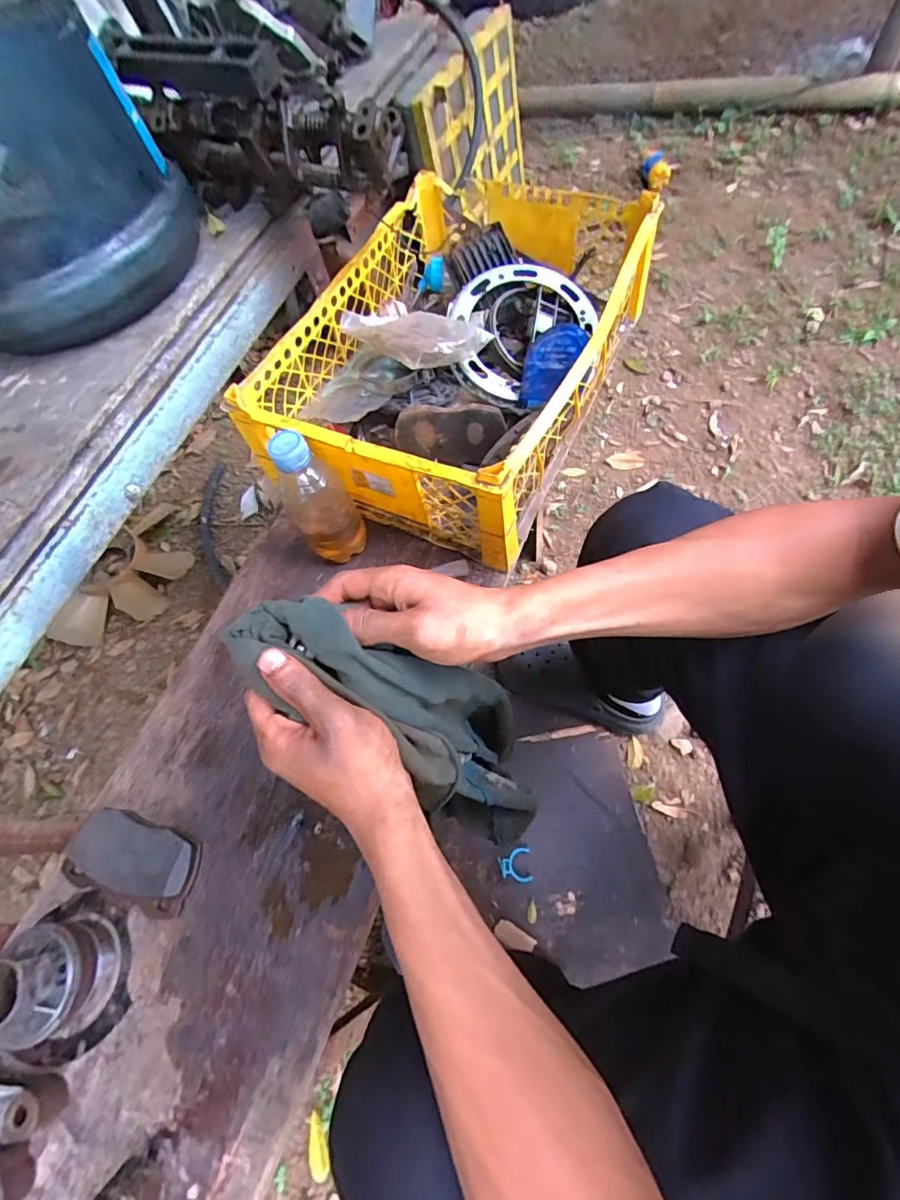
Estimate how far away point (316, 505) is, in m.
0.465
